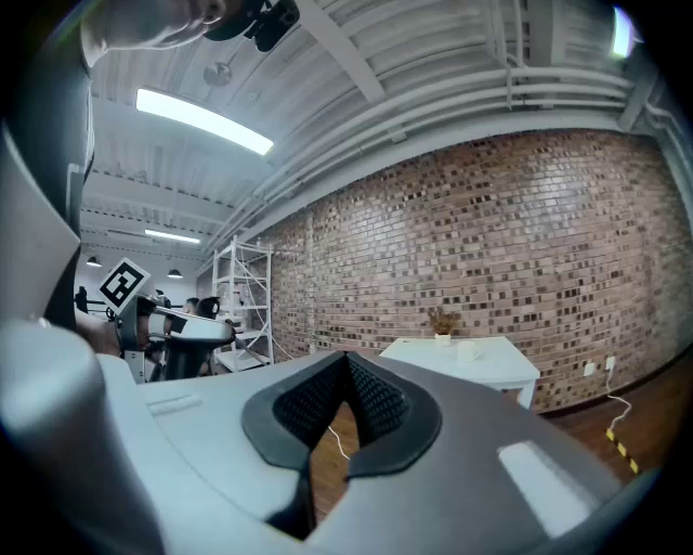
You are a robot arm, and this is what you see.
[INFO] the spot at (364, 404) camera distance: 8.1 centimetres
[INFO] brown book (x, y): brown book not visible
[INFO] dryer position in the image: not visible
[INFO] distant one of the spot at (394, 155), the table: the spot at (394, 155)
